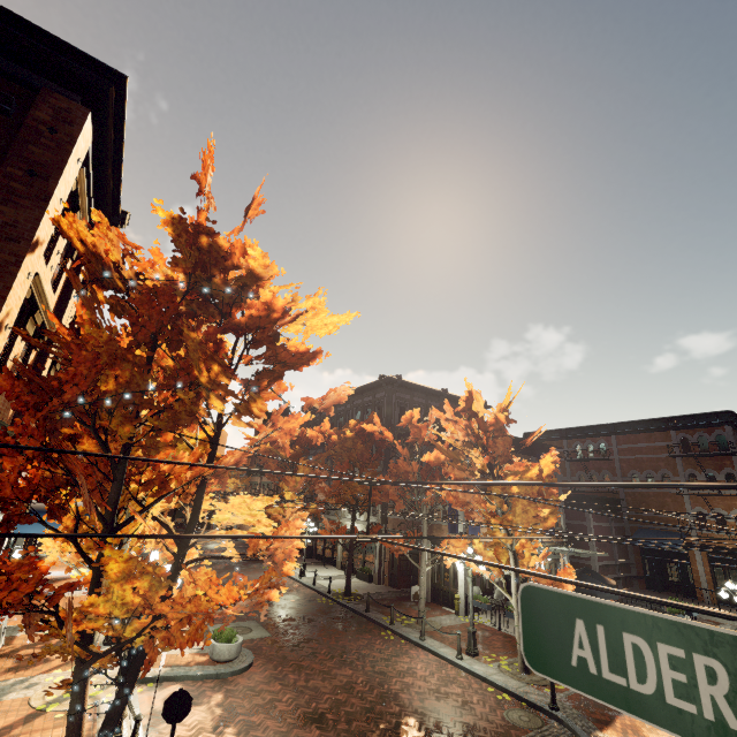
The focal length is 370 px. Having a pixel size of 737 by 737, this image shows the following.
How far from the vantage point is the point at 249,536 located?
318cm

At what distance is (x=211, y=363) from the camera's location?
6379 mm

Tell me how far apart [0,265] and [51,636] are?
624 centimetres

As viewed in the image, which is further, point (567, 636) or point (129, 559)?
point (129, 559)

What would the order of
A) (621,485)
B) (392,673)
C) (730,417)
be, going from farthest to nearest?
(730,417), (392,673), (621,485)

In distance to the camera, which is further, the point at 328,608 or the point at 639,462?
the point at 639,462

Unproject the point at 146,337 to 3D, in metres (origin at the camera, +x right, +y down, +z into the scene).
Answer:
(-3.63, -0.50, 6.03)

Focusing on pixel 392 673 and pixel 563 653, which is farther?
pixel 392 673

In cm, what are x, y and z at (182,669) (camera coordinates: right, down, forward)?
(-570, 923, 1130)

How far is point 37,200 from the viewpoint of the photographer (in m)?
7.20

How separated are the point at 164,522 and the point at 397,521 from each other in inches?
789

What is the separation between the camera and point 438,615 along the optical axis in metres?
18.7

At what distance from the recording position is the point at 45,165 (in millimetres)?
7418

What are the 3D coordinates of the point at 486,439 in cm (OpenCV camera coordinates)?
(429, 258, 1340)

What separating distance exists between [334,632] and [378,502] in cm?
577

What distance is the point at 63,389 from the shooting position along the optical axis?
195 inches

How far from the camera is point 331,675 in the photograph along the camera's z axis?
11.9m

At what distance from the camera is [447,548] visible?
1806 centimetres

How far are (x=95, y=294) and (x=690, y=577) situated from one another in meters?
35.4

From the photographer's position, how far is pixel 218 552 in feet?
108

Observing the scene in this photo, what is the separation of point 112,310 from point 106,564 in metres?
4.92

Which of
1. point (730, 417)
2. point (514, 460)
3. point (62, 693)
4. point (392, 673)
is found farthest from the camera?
point (730, 417)

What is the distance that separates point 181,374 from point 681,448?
33051mm
